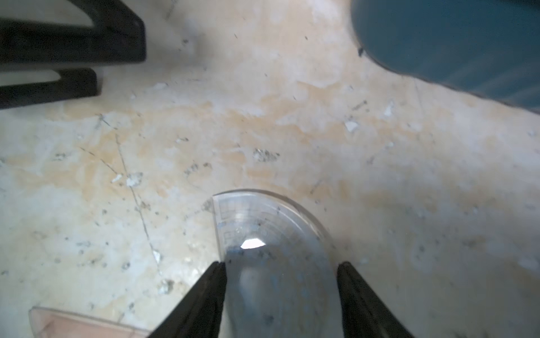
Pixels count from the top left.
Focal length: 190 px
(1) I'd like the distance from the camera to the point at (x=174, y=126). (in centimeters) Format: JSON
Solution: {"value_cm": 11.3}
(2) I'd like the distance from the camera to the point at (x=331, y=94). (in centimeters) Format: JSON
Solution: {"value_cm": 11.3}
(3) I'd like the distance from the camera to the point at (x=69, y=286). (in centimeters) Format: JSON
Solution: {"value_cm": 10.1}
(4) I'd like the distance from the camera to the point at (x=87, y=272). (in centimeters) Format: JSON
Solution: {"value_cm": 10.2}
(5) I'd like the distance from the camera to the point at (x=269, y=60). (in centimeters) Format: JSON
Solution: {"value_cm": 11.8}
